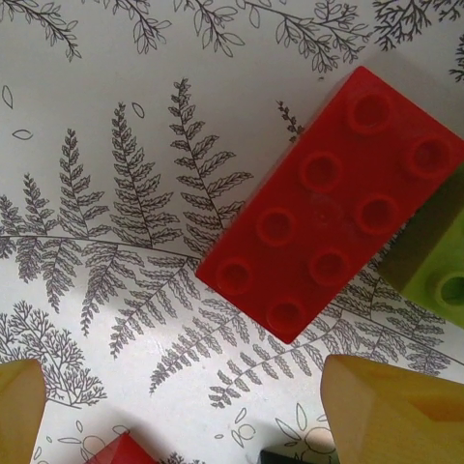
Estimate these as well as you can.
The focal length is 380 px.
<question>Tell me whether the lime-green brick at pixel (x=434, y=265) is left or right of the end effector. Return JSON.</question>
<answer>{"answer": "right"}</answer>
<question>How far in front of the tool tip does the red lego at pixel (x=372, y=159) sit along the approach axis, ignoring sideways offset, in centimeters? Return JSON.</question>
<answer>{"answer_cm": 1.5}</answer>
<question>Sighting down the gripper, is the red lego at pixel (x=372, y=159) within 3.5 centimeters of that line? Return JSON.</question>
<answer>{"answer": false}</answer>
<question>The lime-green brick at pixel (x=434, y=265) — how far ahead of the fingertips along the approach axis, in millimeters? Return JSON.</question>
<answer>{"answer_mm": 7}</answer>
